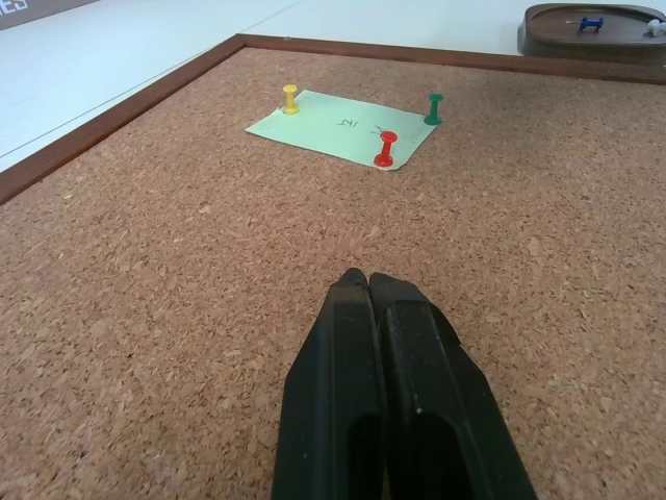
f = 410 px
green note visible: Y
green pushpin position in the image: (434, 107)
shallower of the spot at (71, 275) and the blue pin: the spot at (71, 275)
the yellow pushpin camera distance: 19.9 centimetres
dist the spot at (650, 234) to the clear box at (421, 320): not in frame
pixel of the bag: not in this picture
